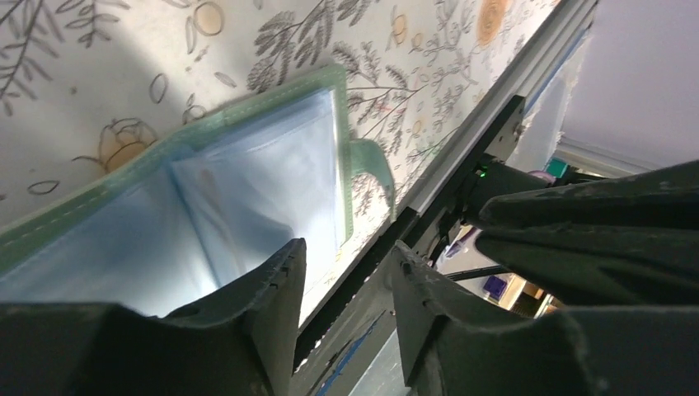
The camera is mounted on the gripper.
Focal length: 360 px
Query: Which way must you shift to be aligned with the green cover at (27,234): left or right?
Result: Left.
